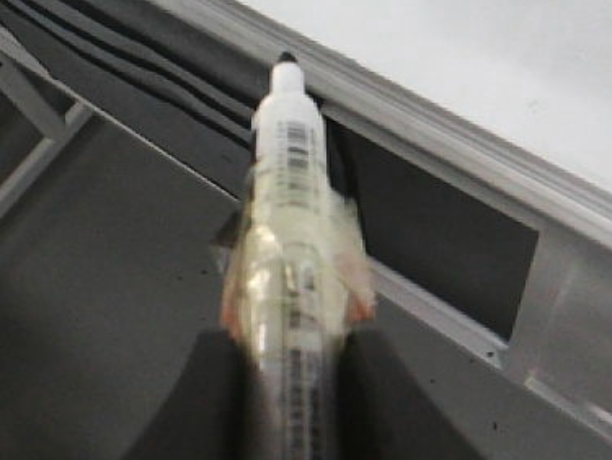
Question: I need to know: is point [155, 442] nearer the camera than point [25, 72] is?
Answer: Yes.

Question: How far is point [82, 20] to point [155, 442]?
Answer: Roughly 514 mm.

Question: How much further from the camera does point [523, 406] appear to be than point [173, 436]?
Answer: Roughly 974 mm.

